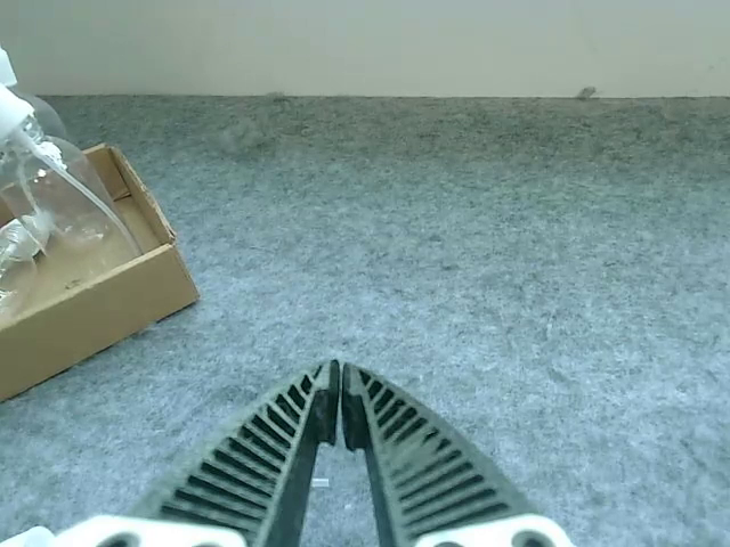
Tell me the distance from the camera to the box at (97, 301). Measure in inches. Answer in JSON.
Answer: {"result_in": 9.9}
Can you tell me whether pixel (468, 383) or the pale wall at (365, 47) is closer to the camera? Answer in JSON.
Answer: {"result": "pixel (468, 383)"}
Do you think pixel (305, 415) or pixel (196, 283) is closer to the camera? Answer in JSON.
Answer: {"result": "pixel (305, 415)"}
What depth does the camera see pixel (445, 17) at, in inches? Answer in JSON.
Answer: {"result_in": 15.5}
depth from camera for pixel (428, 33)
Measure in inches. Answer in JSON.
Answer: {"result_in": 15.9}
